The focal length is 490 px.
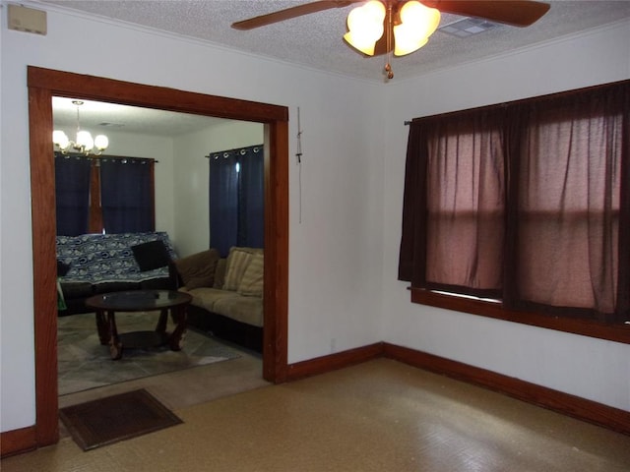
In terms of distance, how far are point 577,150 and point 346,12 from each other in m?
1.65

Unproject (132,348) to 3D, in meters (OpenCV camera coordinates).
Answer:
(-1.62, 1.00, 4.34)

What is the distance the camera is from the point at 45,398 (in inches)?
106

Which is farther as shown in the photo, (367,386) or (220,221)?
(220,221)

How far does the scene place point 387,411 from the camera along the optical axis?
10.6ft

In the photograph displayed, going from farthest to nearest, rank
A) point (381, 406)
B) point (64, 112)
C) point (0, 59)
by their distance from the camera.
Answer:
point (64, 112), point (381, 406), point (0, 59)

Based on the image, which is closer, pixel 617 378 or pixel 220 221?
pixel 617 378

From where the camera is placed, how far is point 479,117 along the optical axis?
3.54 m

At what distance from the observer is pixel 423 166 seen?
3.91 meters

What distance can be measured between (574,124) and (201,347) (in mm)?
3623

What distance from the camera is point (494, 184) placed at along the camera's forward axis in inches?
137

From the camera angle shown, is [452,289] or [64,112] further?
[64,112]

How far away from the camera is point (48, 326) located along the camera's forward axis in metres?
2.70

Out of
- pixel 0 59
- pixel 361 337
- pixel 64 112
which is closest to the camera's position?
pixel 0 59

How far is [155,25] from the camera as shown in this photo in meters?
2.93

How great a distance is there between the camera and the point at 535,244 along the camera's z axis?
3.26 meters

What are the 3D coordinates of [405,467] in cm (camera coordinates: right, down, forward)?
(47, 120, 253)

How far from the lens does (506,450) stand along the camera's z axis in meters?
2.71

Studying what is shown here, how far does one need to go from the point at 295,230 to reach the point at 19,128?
1.93 meters

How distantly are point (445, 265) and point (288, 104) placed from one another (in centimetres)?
173

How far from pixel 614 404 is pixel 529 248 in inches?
42.0

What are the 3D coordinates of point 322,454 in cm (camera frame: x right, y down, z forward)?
(4, 119, 266)

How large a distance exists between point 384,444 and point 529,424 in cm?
97
